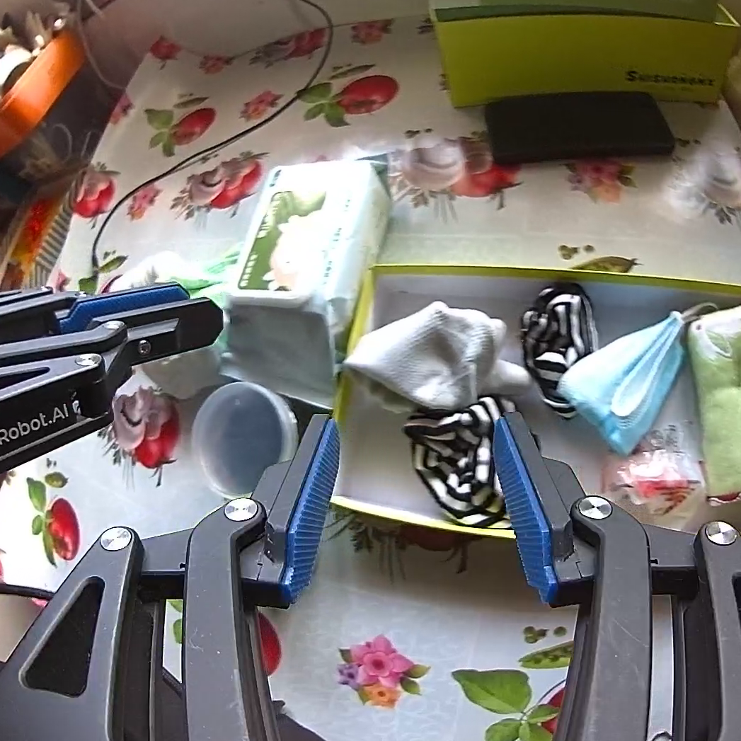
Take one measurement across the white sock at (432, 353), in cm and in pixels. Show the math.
Real span ≈ 5.8 cm
Edges: (421, 309), (448, 412)
Apparent span = √((448 − 421)² + (412 − 309)²) = 106 px
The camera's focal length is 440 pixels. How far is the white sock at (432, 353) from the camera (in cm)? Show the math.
Depth = focal length × real span ÷ apparent span = 440 × 5.8 ÷ 106 = 24.1 cm
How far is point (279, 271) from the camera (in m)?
0.260
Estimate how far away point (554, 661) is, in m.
0.189
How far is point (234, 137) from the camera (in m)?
0.442
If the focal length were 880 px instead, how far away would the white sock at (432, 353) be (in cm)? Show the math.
Depth = focal length × real span ÷ apparent span = 880 × 5.8 ÷ 106 = 48.2 cm
